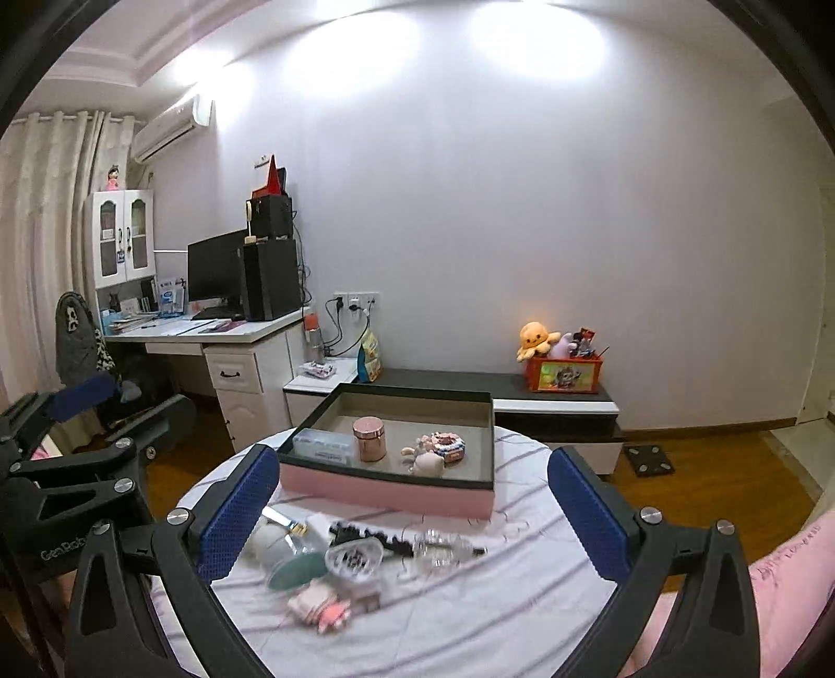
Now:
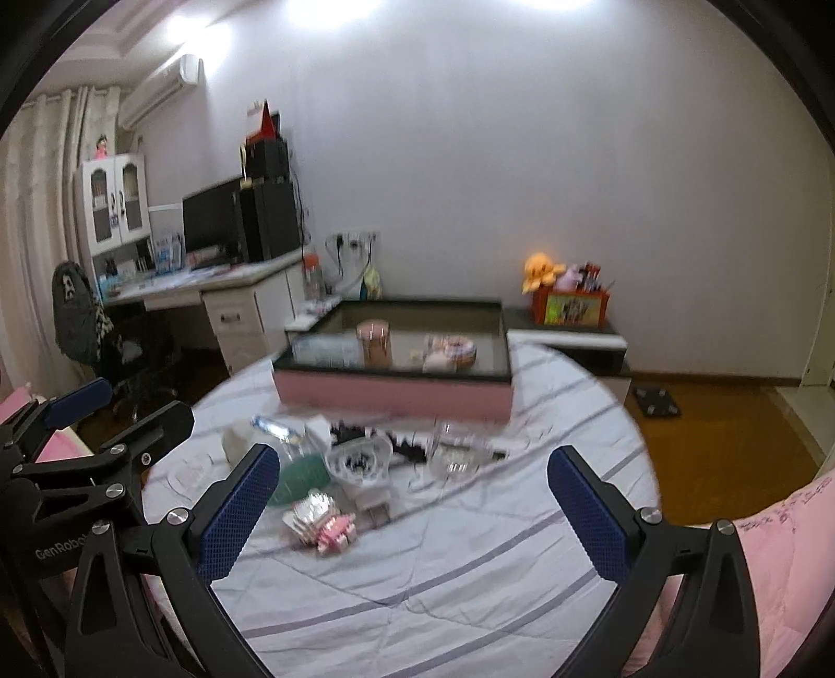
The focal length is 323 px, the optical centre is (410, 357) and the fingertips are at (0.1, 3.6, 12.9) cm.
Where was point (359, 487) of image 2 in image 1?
[353, 581]
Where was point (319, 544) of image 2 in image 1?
[320, 624]
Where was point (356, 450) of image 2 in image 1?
[351, 548]
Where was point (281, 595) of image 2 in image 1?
[287, 663]
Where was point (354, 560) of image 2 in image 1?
[349, 639]
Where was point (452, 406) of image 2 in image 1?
[439, 506]
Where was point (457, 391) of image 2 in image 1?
[444, 494]
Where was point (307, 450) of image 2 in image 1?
[308, 545]
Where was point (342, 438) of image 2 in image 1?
[339, 539]
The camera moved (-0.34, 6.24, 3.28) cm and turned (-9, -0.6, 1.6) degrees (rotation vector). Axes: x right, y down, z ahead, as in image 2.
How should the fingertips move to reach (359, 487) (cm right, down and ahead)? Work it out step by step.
Match in image 1: (353, 581)
Lens distortion: too large to triangulate
Estimated depth ≈ 22.5 cm
Right of the camera ≈ -3.9 cm
Down from the camera ≈ 9.7 cm
From the fingertips = (right, down, depth) - fingertips = (-3.9, 9.7, 22.5) - (0.1, 3.6, 12.9) = (-4.0, 6.1, 9.6) cm
Would closing now pinch that exact spot? no
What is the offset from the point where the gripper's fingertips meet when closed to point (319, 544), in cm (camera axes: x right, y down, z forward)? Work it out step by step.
Match in image 1: (320, 624)
Lens distortion: too large to triangulate
Estimated depth ≈ 19.6 cm
Right of the camera ≈ -6.5 cm
Down from the camera ≈ 13.4 cm
From the fingertips = (right, down, depth) - fingertips = (-6.5, 13.4, 19.6) - (0.1, 3.6, 12.9) = (-6.6, 9.8, 6.7) cm
Would closing now pinch that exact spot? no
